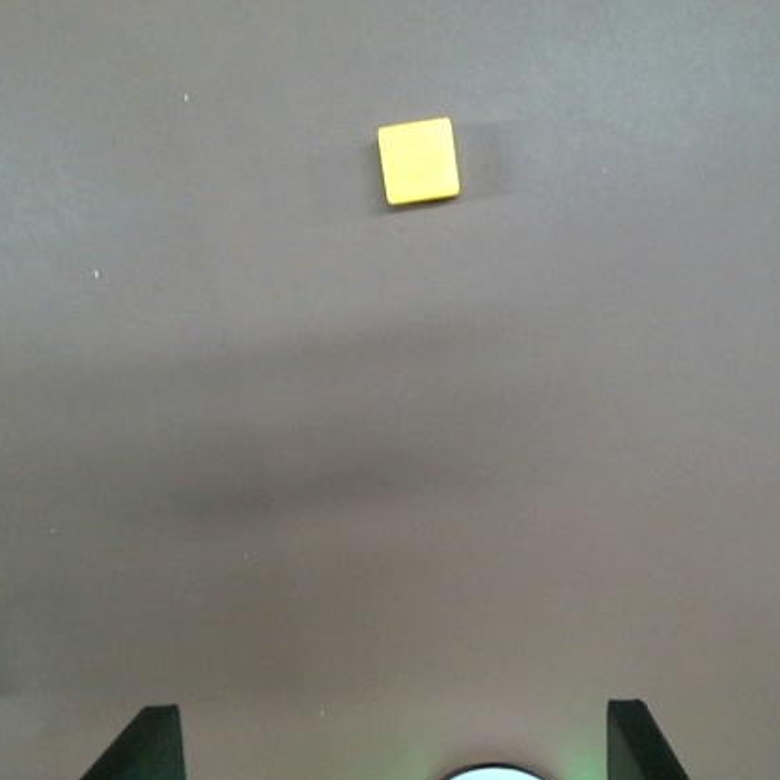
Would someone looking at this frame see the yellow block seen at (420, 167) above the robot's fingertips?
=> yes
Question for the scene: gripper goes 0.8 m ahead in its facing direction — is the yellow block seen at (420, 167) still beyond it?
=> no
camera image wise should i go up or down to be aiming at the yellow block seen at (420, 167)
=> up
